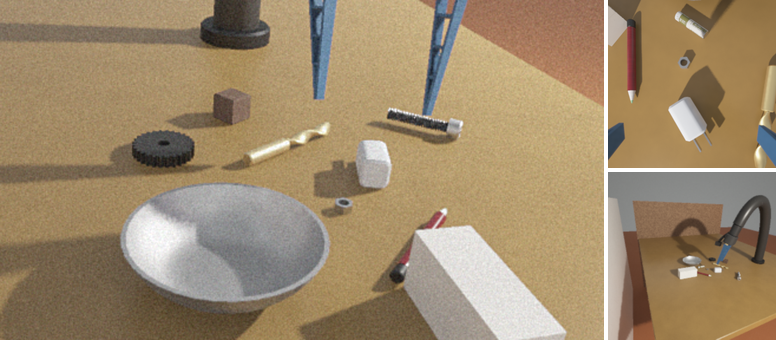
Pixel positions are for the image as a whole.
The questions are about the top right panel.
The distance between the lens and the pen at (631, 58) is 163 millimeters.
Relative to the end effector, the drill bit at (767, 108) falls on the right.
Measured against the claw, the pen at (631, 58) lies left.
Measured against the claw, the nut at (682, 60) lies left.
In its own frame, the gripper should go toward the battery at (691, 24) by 0 millimeters to the right and 89 millimeters up.
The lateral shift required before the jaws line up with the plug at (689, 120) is 2 millimeters to the left.
